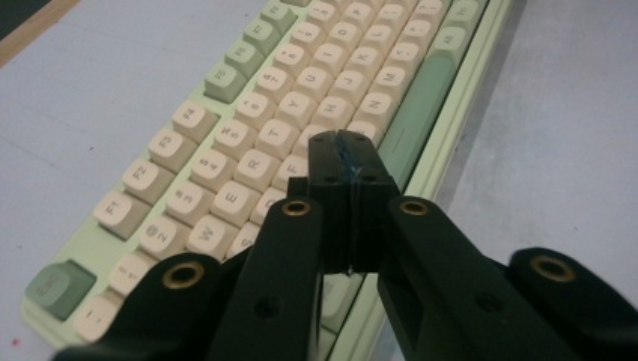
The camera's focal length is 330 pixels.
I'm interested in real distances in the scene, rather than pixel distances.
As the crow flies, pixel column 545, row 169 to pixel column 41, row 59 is 39.9 cm.
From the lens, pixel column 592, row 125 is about 16.3 cm away.
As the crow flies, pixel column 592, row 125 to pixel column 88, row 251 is 25.0 cm.
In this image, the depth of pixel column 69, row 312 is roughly 13.4 cm.
